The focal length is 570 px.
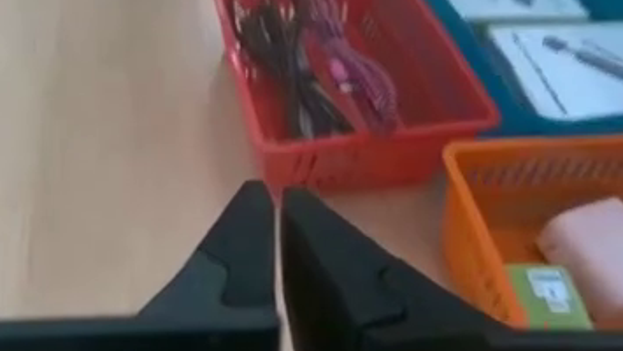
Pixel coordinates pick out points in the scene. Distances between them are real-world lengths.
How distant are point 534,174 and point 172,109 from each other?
0.191m

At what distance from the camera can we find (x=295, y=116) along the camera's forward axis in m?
0.312

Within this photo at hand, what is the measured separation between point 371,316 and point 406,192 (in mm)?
249

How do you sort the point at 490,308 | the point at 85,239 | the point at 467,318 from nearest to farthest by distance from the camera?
1. the point at 467,318
2. the point at 490,308
3. the point at 85,239

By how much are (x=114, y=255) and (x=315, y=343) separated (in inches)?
7.97

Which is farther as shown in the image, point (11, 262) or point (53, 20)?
point (53, 20)

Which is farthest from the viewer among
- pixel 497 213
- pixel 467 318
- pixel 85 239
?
pixel 497 213

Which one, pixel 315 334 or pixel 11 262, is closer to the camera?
pixel 315 334

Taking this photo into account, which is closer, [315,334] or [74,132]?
[315,334]

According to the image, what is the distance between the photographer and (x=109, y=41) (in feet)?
1.152

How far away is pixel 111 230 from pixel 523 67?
0.831 feet

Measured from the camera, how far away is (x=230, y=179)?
29.9 cm

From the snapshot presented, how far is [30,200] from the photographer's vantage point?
27.0cm

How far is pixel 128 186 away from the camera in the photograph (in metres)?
0.286

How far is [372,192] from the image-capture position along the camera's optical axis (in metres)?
0.305

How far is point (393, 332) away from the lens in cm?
6.1

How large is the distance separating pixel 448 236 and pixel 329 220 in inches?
7.48

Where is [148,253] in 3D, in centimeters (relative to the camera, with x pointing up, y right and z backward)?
(-3.7, -7.7, -26.5)

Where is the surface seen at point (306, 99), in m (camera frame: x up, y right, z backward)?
(0.042, -0.004, -0.314)

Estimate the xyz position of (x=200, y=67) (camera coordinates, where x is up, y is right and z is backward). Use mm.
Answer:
(68, -70, -349)

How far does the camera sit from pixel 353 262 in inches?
3.00

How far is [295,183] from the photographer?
0.914ft

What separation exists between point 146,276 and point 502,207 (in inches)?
6.73
